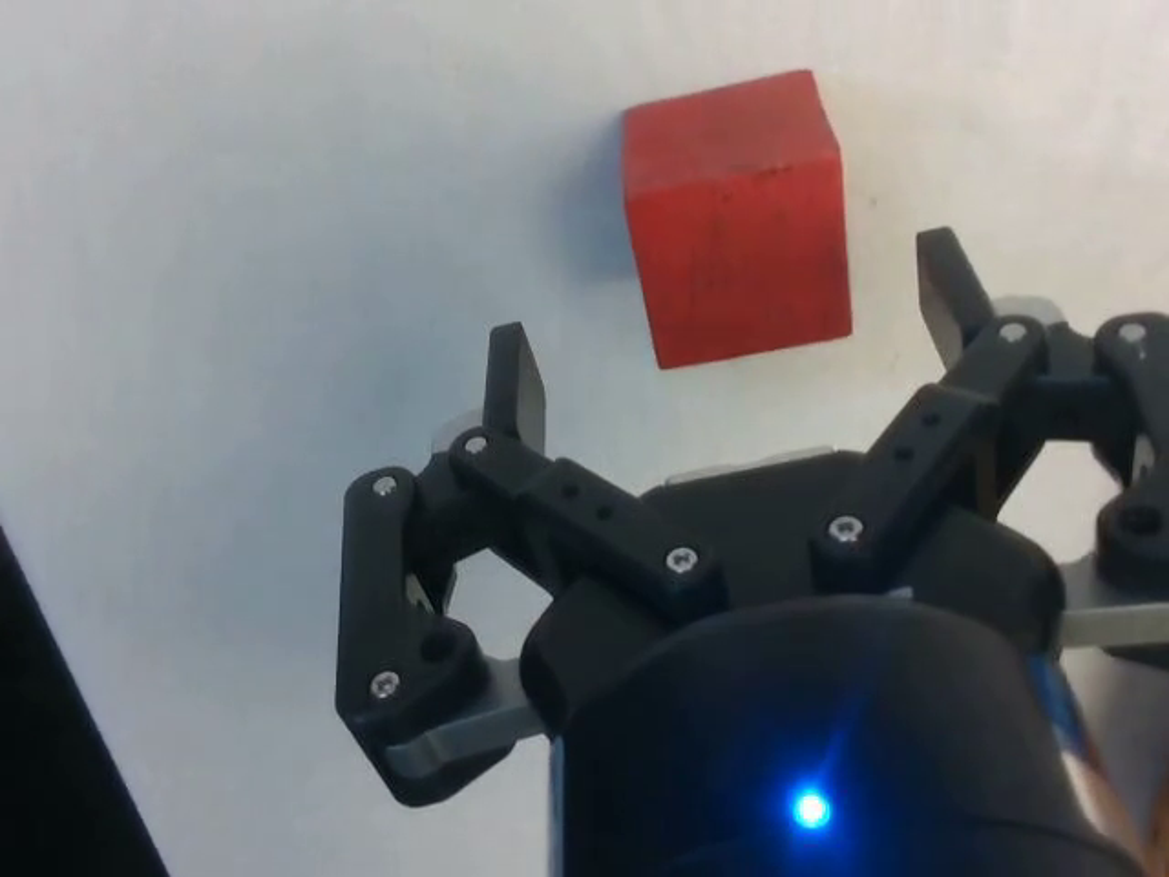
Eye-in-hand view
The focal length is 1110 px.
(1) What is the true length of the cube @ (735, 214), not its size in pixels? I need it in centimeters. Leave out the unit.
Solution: 6.7
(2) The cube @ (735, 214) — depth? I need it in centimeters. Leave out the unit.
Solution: 24.8
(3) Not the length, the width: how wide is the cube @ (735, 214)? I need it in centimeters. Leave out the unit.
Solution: 4.8
